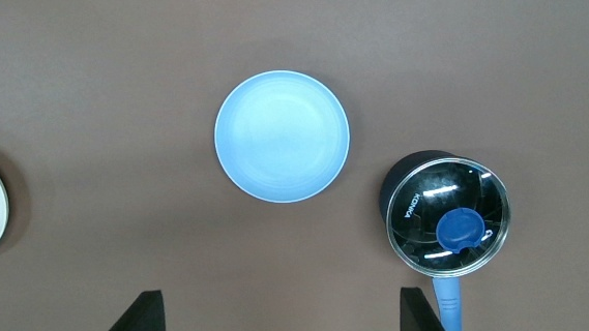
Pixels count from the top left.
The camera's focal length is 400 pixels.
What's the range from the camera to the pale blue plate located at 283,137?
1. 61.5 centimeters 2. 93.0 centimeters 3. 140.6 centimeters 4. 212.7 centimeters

1. 61.5 centimeters

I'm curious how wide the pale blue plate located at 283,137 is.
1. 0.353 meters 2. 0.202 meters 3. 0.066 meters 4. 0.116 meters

2. 0.202 meters

